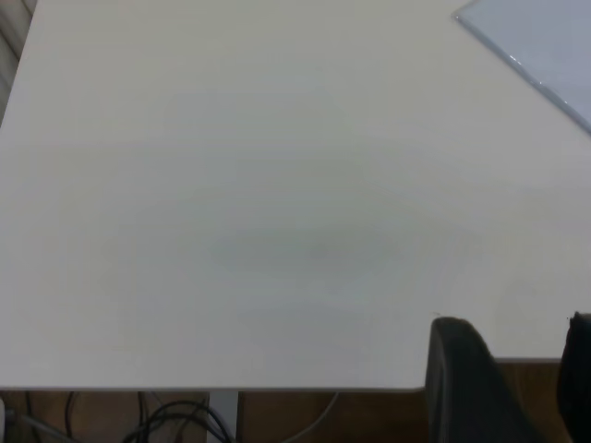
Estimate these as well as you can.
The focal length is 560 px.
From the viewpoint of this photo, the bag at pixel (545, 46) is 0.598 meters away.
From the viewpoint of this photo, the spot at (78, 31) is 0.644 meters away.
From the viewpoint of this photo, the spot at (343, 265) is 0.508 meters away.
